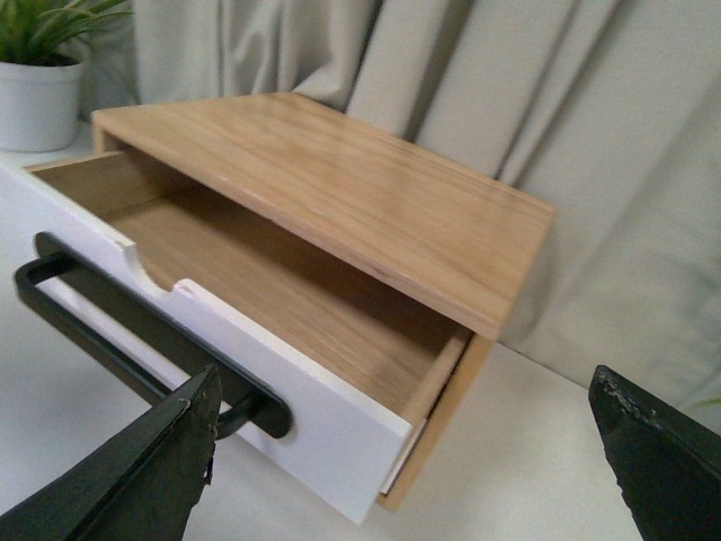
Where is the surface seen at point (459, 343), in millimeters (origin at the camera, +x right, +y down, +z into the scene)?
(61, 42, 280)

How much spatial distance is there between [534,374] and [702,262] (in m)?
0.225

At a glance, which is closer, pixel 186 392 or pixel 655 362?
pixel 186 392

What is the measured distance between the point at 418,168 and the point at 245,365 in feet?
1.005

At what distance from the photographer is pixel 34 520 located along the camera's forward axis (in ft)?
0.196

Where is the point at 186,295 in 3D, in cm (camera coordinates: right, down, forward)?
(-9.0, 1.0, 23.0)

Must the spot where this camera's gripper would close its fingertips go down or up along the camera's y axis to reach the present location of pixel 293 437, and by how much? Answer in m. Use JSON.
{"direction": "down", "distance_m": 0.060}

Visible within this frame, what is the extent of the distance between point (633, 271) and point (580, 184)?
117 millimetres

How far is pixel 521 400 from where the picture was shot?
20.84 inches

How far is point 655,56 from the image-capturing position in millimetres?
395

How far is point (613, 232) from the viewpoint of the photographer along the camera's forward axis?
0.480 metres

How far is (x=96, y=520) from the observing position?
0.062m

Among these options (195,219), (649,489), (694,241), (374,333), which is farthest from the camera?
(694,241)

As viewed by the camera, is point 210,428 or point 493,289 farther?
point 493,289

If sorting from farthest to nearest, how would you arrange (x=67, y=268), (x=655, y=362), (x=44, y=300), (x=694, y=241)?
(x=655, y=362) > (x=694, y=241) > (x=67, y=268) > (x=44, y=300)

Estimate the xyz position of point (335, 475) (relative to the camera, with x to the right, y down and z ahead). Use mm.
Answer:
(-13, 99, 223)

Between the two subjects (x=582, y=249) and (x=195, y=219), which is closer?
(x=195, y=219)

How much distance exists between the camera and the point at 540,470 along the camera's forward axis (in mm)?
452

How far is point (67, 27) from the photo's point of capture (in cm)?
70.6

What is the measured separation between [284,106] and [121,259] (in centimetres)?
33.3

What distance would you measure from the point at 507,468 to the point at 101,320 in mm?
385

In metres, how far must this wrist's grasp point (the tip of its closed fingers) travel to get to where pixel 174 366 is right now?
0.196

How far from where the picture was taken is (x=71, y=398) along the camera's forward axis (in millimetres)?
379

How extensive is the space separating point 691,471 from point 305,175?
1.076 ft

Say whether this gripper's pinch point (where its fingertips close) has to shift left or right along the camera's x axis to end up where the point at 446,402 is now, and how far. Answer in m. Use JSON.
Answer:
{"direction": "right", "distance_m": 0.048}

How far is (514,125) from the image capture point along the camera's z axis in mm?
464

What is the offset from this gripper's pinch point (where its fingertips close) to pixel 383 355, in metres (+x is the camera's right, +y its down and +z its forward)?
(0.009, 0.037, 0.233)
